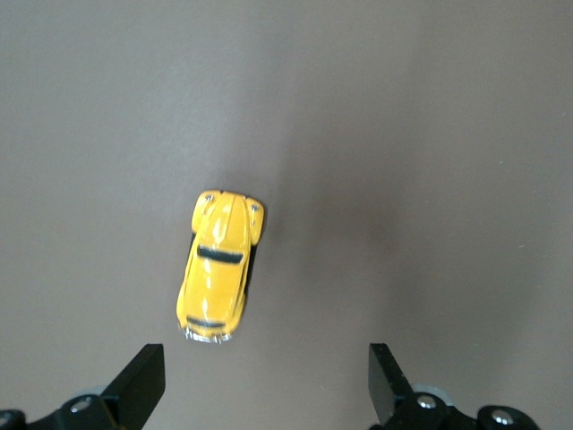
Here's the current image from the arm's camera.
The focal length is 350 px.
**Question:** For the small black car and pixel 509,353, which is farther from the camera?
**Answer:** No small black car in this image.

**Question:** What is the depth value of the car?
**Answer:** Around 232 millimeters.

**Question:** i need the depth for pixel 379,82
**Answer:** Around 252 millimeters.

